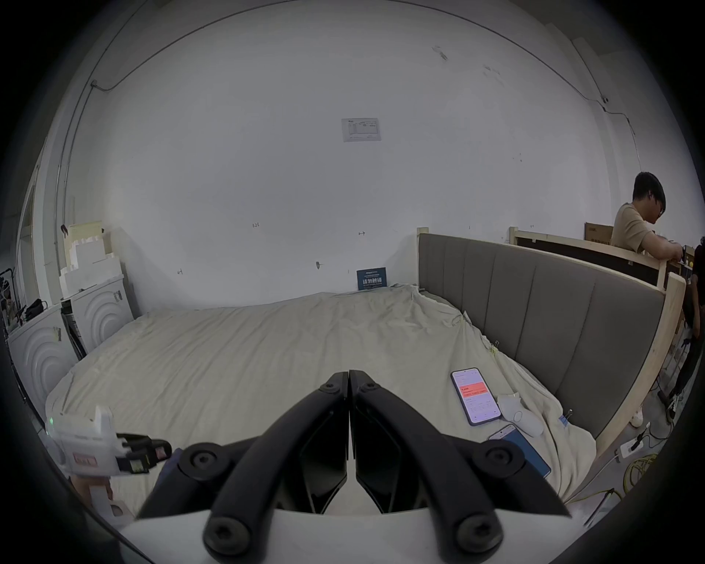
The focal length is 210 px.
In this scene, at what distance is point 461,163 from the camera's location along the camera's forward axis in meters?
1.11

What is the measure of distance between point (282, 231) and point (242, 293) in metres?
0.47

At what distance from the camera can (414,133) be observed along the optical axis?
1044mm

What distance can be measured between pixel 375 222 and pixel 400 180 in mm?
301

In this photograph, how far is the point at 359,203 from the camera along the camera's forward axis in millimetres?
1136

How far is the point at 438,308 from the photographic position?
31.01 inches

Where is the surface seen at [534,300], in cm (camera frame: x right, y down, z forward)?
(42.3, 4.2, 36.3)

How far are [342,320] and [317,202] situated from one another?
0.68m

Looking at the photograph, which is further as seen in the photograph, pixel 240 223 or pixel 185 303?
pixel 185 303

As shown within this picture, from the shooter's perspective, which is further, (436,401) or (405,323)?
(405,323)

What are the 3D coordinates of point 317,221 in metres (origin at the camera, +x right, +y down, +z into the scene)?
(-0.203, -0.344, 1.139)

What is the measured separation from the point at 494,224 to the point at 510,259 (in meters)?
1.06

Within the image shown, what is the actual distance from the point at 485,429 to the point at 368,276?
1027mm

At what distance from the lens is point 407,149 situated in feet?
3.52

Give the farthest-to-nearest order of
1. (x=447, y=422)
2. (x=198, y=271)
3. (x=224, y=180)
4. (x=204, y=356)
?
1. (x=198, y=271)
2. (x=224, y=180)
3. (x=204, y=356)
4. (x=447, y=422)

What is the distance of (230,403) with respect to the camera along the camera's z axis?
0.42 meters

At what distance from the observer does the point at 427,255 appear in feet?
3.29

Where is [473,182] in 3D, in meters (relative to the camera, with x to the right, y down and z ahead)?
(0.814, -0.678, 1.153)

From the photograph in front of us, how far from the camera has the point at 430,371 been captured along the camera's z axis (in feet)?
1.59

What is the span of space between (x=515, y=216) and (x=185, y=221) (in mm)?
2352

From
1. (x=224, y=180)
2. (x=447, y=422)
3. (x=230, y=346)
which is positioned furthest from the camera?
(x=224, y=180)

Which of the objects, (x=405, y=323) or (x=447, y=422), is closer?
(x=447, y=422)

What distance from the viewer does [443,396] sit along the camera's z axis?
1.329ft
